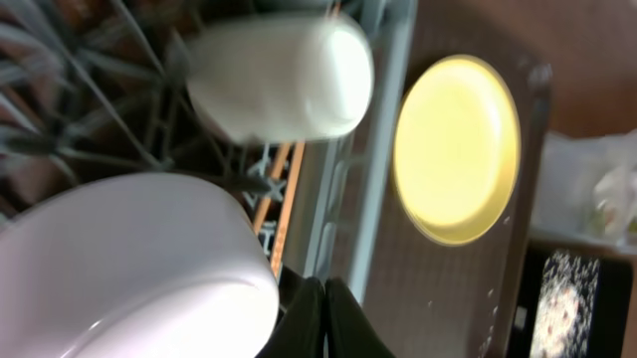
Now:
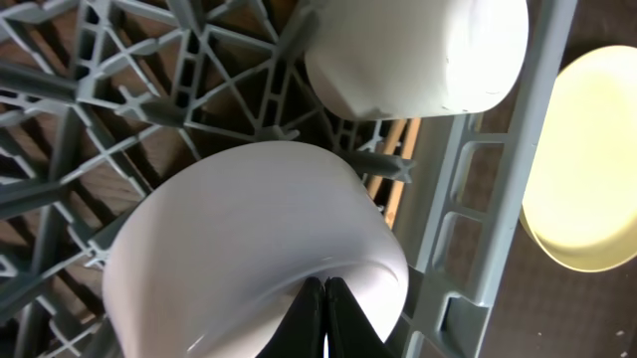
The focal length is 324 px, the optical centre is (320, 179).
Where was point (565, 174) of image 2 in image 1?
[435, 164]
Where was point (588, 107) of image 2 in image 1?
[446, 109]
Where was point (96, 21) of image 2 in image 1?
out of view
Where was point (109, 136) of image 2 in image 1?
out of view
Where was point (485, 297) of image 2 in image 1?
[360, 267]
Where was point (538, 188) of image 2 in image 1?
[416, 178]
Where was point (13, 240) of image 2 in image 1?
out of view
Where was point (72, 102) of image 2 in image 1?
out of view
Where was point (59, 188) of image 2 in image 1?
out of view
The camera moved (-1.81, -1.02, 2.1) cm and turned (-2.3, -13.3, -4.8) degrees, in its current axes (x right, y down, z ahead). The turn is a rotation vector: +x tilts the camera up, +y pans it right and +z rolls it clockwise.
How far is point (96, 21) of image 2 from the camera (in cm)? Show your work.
Same point in image 1: out of view, so can't triangulate
Depth by eye ~ 17.0 cm
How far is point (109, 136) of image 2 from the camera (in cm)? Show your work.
Same point in image 1: out of view, so can't triangulate
Depth by eye ~ 18.4 cm
